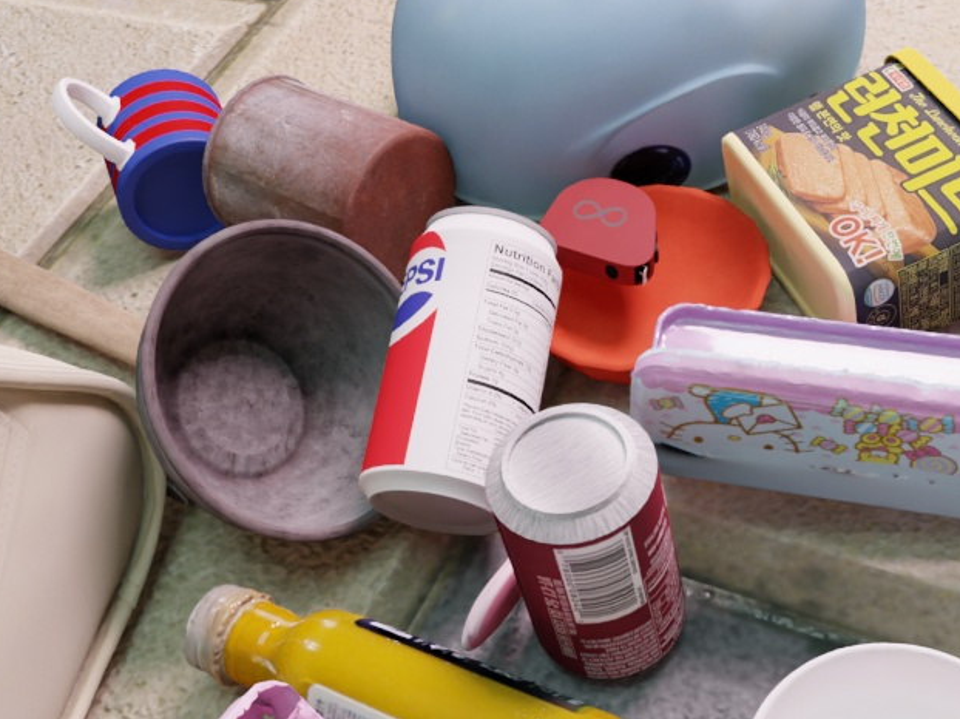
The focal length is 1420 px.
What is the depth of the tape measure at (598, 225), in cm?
67.7
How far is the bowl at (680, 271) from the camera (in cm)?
68.3
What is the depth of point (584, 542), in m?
0.517
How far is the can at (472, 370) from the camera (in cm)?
62.3
